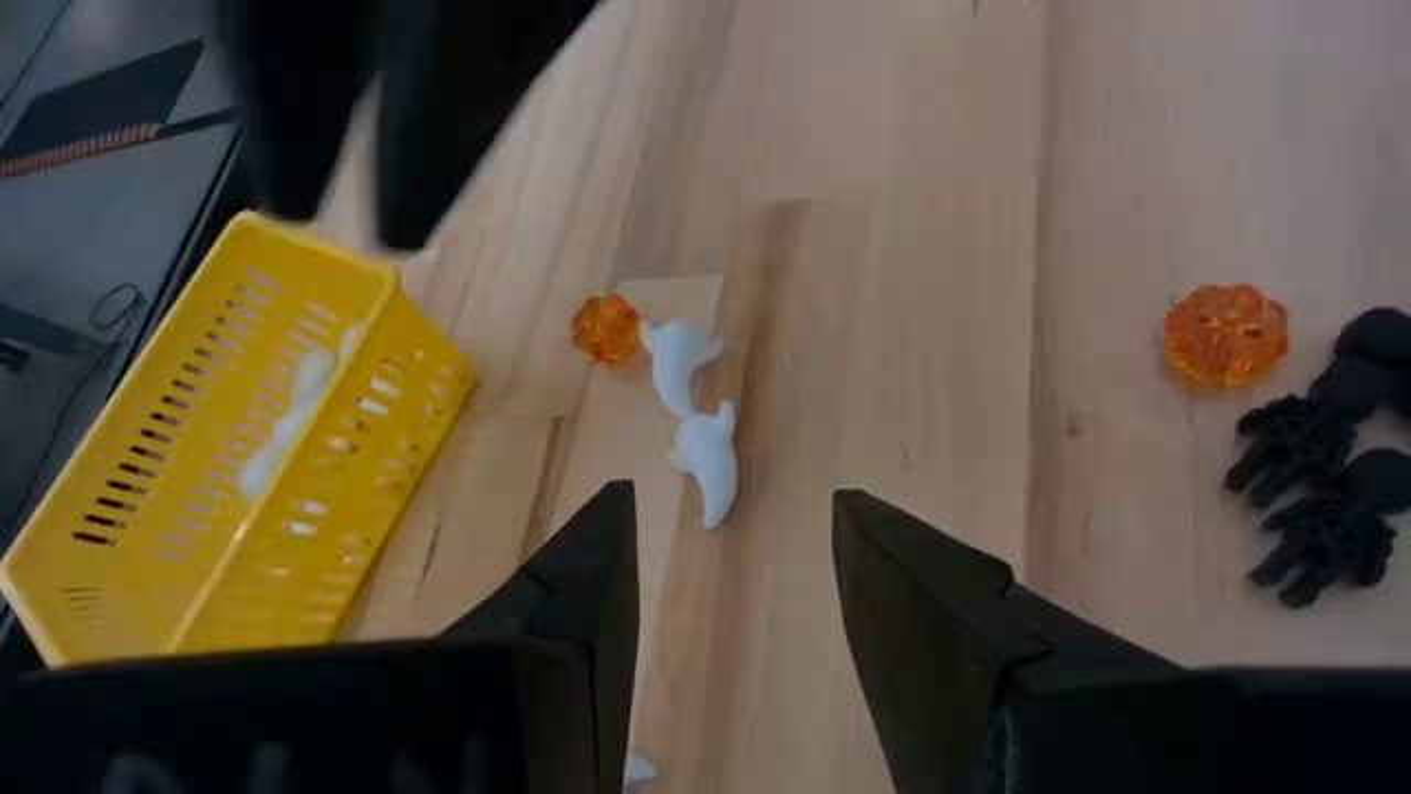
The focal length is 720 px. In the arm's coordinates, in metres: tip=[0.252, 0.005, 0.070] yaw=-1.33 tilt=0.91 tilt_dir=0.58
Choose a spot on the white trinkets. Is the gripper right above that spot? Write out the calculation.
White trinkets: at (708, 459)
Spot straight below the gripper: (879, 621)
Offset right in the image ≈ -0.039 m
Offset up in the image ≈ 0.044 m
Image right, in the arm's axes = (cos(yaw), sin(yaw)) = (cos(-1.33), sin(-1.33)) = (0.238, -0.971)
Image up, in the arm's axes = (-sin(yaw), cos(yaw)) = (0.971, 0.238)
Move = offset right × image right + offset up × image up = -0.039 × (0.238, -0.971) + 0.044 × (0.971, 0.238) = (0.033, 0.048) m
New position = tip + move = (0.252, 0.005) + (0.033, 0.048) = (0.285, 0.053) m
Length of the move = √(0.033² + 0.048²) = 0.058 m
Lined up (within 0.02 m)? 0.058 ≥ 0.02, so no
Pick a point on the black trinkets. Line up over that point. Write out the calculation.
Black trinkets: at (1323, 466)
Spot straight below the gripper: (879, 621)
Offset right in the image ≈ 0.093 m
Offset up in the image ≈ 0.019 m
Image right, in the arm's axes = (cos(yaw), sin(yaw)) = (cos(-1.33), sin(-1.33)) = (0.238, -0.971)
Image up, in the arm's axes = (-sin(yaw), cos(yaw)) = (0.971, 0.238)
Move = offset right × image right + offset up × image up = 0.093 × (0.238, -0.971) + 0.019 × (0.971, 0.238) = (0.041, -0.086) m
New position = tip + move = (0.252, 0.005) + (0.041, -0.086) = (0.293, -0.081) m
Length of the move = √(0.041² + (-0.086)²) = 0.095 m
Lined up before moving (within 0.02 m)? 0.095 ≥ 0.02, so no
